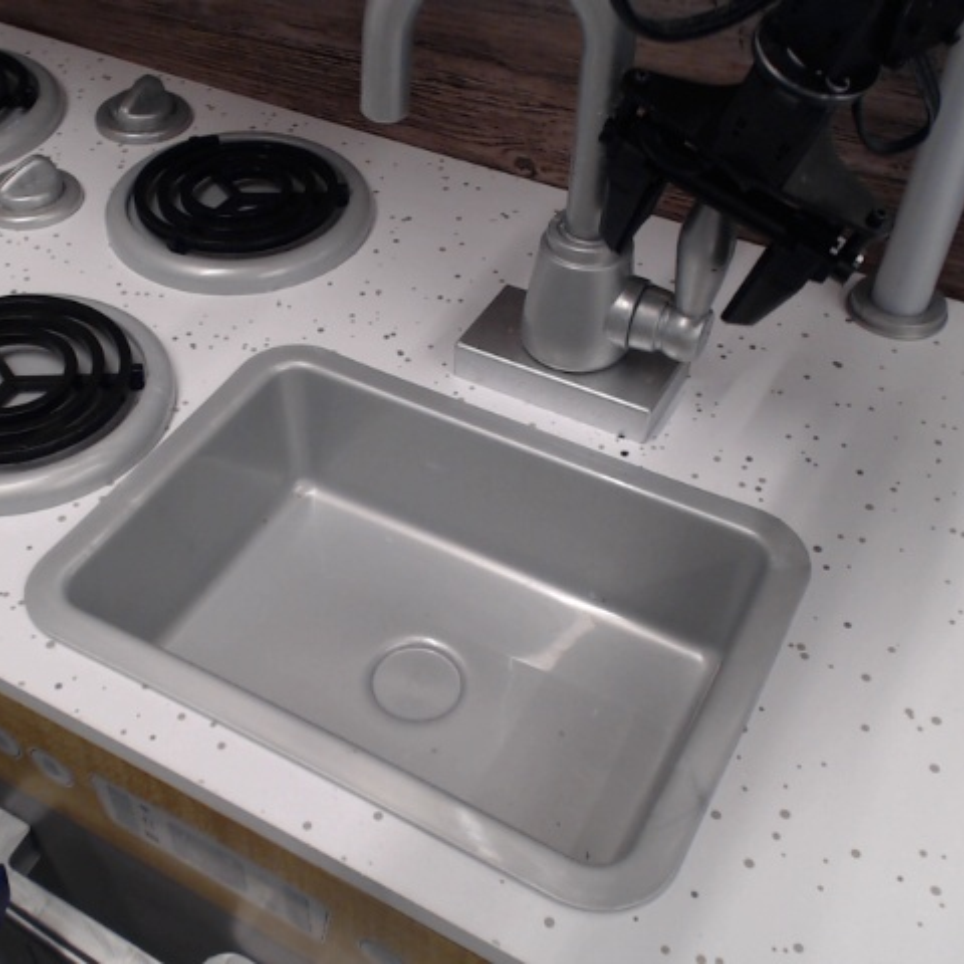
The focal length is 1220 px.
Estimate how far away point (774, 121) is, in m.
0.385
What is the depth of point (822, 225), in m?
0.414
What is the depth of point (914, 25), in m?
0.340
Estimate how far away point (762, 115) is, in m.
0.386
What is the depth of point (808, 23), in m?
0.357
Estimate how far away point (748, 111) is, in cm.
38.8
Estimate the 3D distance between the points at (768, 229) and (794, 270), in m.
0.018
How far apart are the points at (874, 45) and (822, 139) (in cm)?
6.2
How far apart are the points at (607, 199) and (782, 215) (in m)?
0.061
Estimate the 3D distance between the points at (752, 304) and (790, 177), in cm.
5.3
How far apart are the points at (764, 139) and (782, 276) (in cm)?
5.3
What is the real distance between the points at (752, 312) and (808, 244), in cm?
3.9
